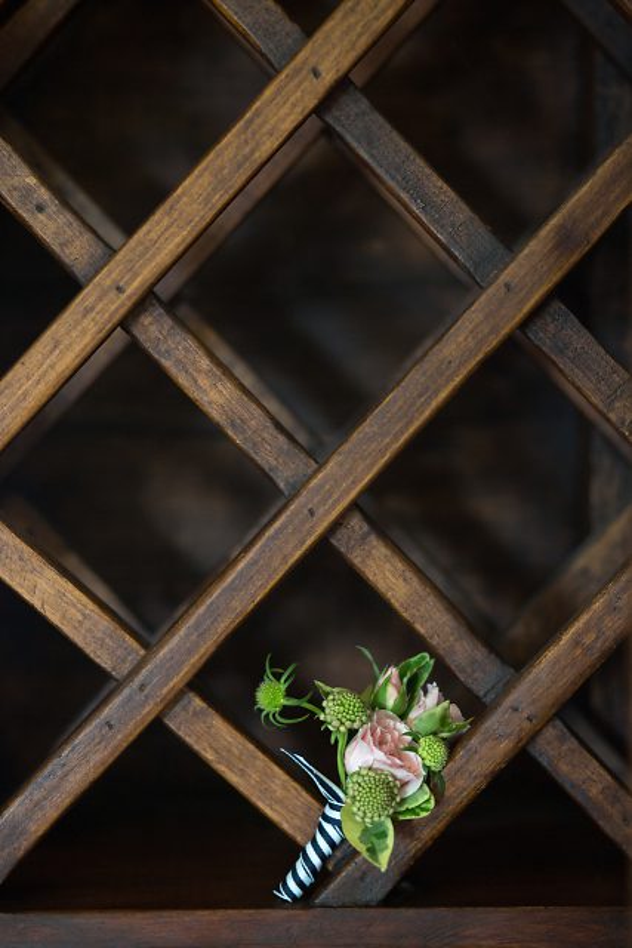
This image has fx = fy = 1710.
Width of the boutonniere please. A rough figure will do. Spell it out. Eight centimetres
i wonder if the pink rose at (387,751) is wider than 4.8 centimetres
Return a boolean. False
Work out how far the green leaf at (369,837) is from the camera's viewpoint. A rough figure will do. Spell it out. Seventy centimetres
